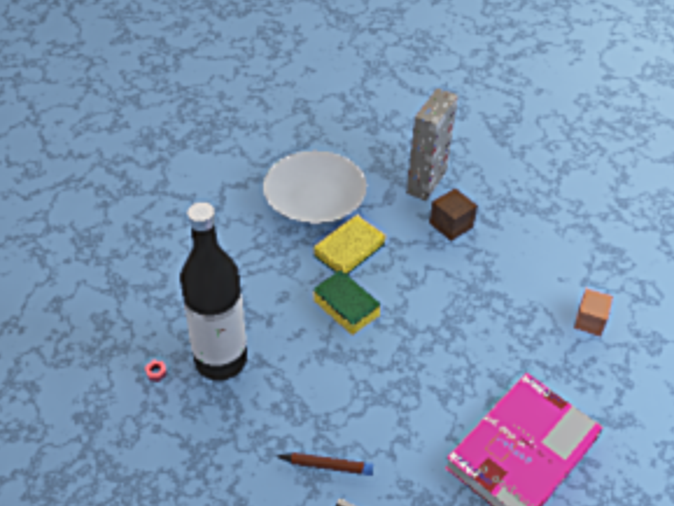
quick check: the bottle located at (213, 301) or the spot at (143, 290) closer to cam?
The bottle located at (213, 301).
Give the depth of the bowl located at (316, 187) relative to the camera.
1.45 m.
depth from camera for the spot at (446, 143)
1.41 m.
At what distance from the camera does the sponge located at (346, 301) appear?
1.25 m.
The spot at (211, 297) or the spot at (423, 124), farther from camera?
The spot at (423, 124).
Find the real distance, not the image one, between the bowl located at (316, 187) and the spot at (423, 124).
0.23 m.
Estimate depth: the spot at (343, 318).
1.24 m.
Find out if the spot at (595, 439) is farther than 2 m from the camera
No.
